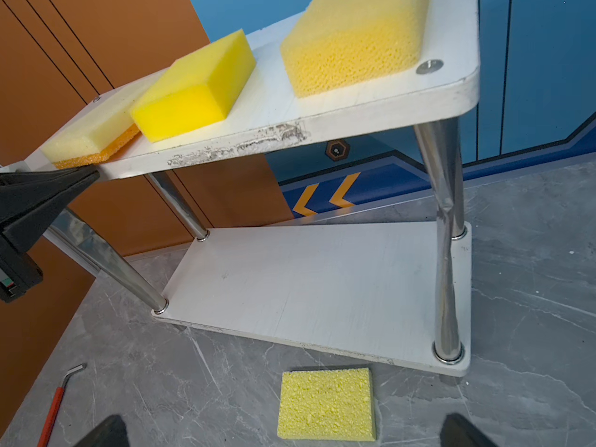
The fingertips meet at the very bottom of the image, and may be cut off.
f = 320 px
the bright yellow sponge at (x=191, y=98) left or right of hand: Left
sideways alignment to the thick yellow sponge at (x=327, y=398): 5.4cm to the right
claw alignment to the top board at (x=273, y=120): 0.8cm to the left; 6.9cm up
the bright yellow sponge at (x=191, y=98) approach depth from the fingertips: 16.9cm
Hand cam up/down from the tool axis for the bright yellow sponge at (x=191, y=98): Up
